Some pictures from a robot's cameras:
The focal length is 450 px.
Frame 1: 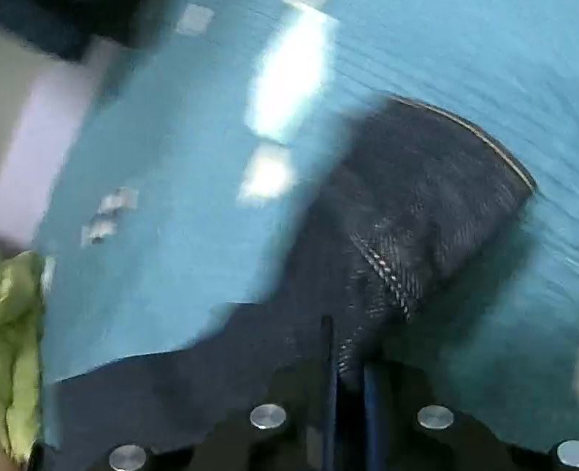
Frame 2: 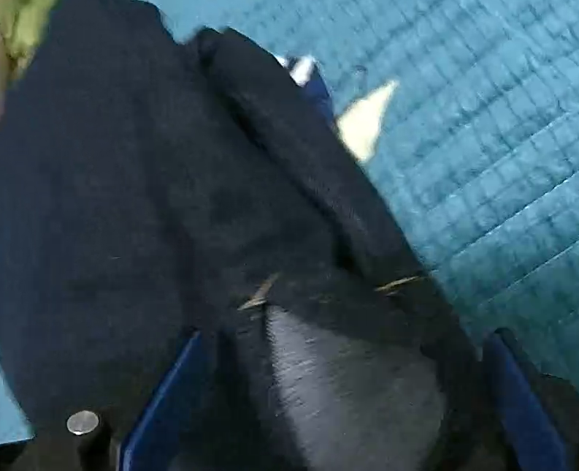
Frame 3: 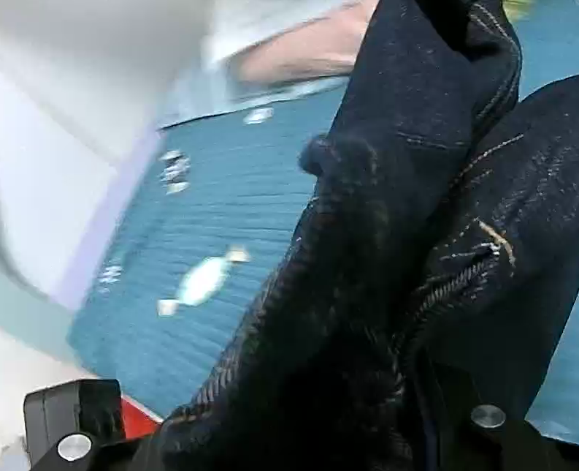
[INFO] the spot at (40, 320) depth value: 76.8 cm
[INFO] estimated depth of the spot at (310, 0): 60.4 cm
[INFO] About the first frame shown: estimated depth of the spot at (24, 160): 81.9 cm
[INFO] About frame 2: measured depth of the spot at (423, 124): 15.1 cm
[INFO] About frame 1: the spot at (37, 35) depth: 48.5 cm
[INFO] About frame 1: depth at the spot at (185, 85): 41.5 cm
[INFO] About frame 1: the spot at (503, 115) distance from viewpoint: 14.6 cm
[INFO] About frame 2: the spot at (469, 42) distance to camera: 14.4 cm
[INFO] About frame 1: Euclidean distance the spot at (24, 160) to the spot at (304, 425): 94.6 cm
